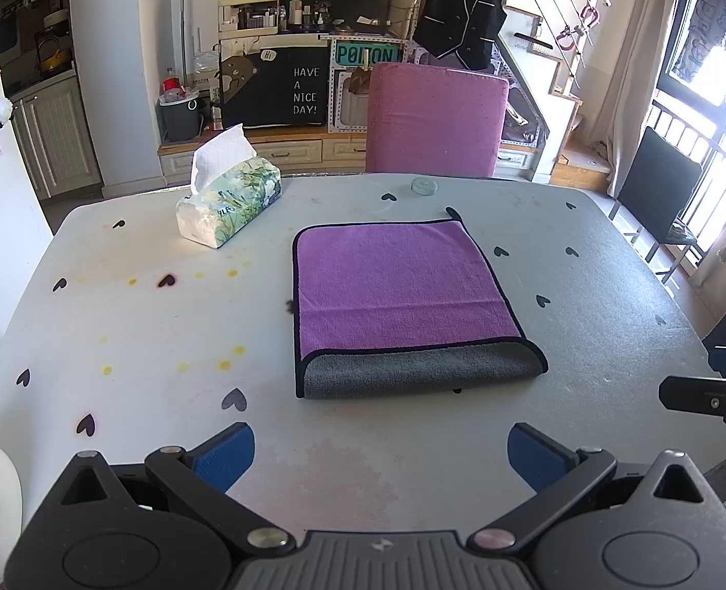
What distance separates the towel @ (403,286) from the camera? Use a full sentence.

From the lens, the towel @ (403,286) is about 52.1 centimeters away.

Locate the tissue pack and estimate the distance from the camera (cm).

(231,206), 54.2 centimeters

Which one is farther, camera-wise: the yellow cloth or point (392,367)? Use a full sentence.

I don't see any yellow cloth in this image.

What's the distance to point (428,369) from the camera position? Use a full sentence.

Point (428,369) appears at a camera distance of 41.4 centimeters.

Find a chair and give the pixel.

(434,121)

